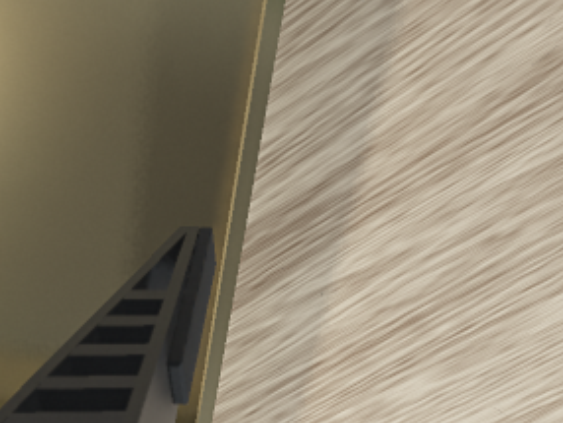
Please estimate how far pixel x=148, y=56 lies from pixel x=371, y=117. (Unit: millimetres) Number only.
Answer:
63
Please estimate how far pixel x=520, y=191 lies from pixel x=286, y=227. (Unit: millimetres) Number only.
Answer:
72
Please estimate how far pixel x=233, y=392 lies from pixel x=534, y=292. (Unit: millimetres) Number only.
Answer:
109
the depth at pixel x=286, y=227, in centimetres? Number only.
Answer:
24
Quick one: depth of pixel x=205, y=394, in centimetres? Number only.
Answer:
22
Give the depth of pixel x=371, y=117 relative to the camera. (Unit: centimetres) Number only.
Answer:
21
